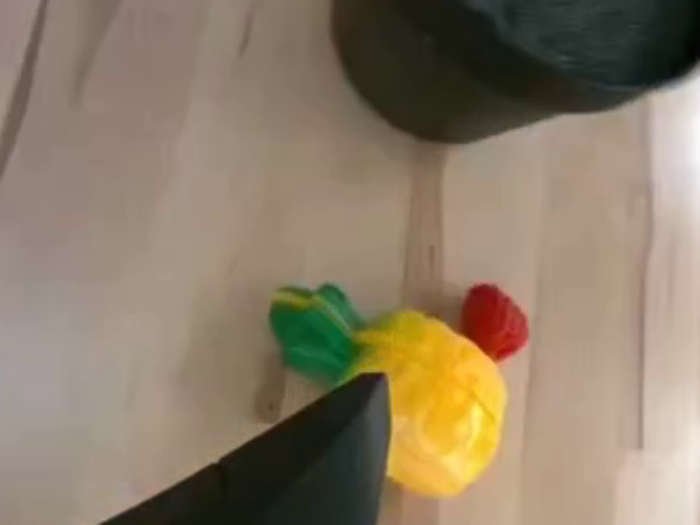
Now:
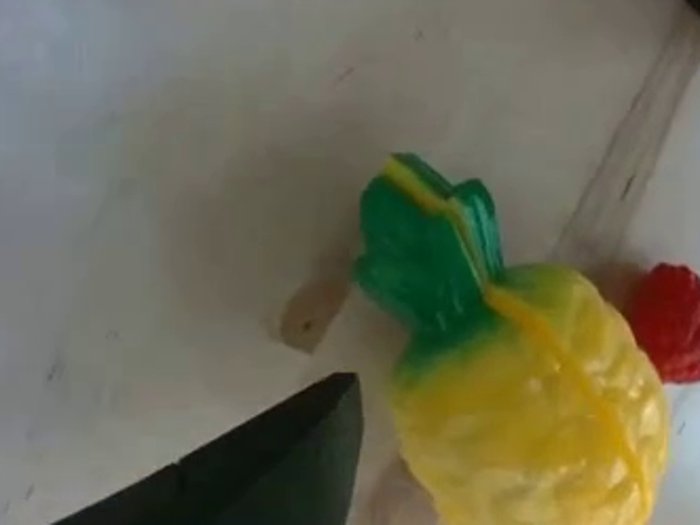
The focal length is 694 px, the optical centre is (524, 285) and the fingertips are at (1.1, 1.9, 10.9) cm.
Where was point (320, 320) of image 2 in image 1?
[276, 400]
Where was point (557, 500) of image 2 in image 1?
[429, 426]
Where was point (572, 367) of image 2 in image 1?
[410, 353]
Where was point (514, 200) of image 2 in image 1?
[361, 285]
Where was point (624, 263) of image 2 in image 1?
[449, 296]
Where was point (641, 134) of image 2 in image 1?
[425, 219]
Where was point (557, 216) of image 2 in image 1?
[393, 284]
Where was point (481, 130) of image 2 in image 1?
[324, 256]
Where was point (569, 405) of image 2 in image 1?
[414, 373]
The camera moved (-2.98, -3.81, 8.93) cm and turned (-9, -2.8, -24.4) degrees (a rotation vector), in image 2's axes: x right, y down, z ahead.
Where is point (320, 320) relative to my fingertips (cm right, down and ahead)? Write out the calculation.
Match in image 1: (276, 400)
Lens distortion: small
Without the rotation = (276, 400) rotated by (9, 2.8, 24.4) degrees = (311, 189)
Shift in y = 189 - 320 = -131 px
Pixels from centre = 189 - 285 = -96 px
Depth = (focal length * move down - pixels from centre * move ahead) / shift = (694 * (-3.81) - (-96) * 8.93) / (-131) = (-2644.14 - (-857.28)) / (-131) = -1786.86 / (-131) = 13.6 cm
Right of the camera = (x - centre x) * depth / focal length = (320 - 524) * 13.6 / 694 = -4.0 cm
Down from the camera = (y - centre y) * depth / focal length = (320 - 285) * 13.6 / 694 = 0.7 cm
From the fingertips = (right, down, depth) - fingertips = (-4.0, 0.7, 13.6) - (1.1, 1.9, 10.9) = (-5.1, -1.2, 2.7) cm
Would closing now pinch that exact spot? no
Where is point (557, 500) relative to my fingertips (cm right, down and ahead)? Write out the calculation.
Match in image 1: (429, 426)
Lens distortion: small
Without the rotation = (429, 426) rotated by (9, 2.8, 24.4) degrees = (438, 274)
Shift in y = 274 - 500 = -226 px
Pixels from centre = 274 - 285 = -11 px
Depth = (focal length * move down - pixels from centre * move ahead) / shift = (694 * (-3.81) - (-11) * 8.93) / (-226) = (-2644.14 - (-98.23)) / (-226) = -2545.91 / (-226) = 11.3 cm
Right of the camera = (x - centre x) * depth / focal length = (557 - 524) * 11.3 / 694 = 0.5 cm
Down from the camera = (y - centre y) * depth / focal length = (500 - 285) * 11.3 / 694 = 3.5 cm
From the fingertips = (right, down, depth) - fingertips = (0.5, 3.5, 11.3) - (1.1, 1.9, 10.9) = (-0.6, 1.6, 0.4) cm
Would closing now pinch that exact spot? maybe
